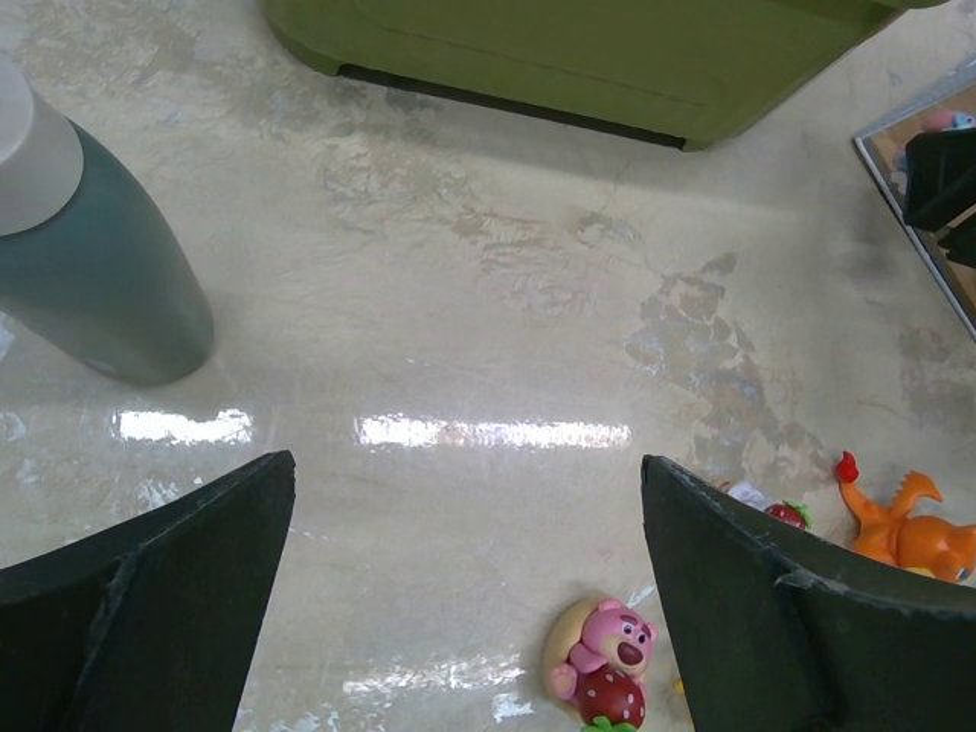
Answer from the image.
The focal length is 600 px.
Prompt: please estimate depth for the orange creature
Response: 34.5 cm

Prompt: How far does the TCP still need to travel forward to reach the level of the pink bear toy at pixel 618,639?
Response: 1.4 cm

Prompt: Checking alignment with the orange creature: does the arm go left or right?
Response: right

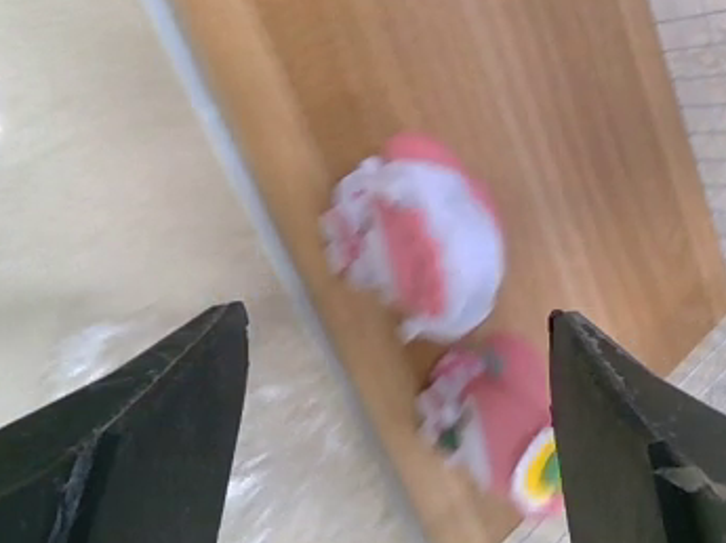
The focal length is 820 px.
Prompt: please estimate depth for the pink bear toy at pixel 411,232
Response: 21.3 cm

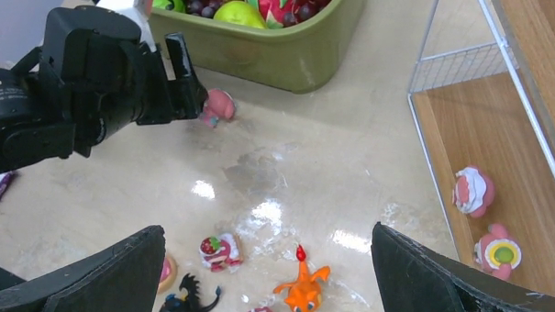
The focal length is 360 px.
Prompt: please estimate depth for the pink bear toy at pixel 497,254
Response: 36.9 cm

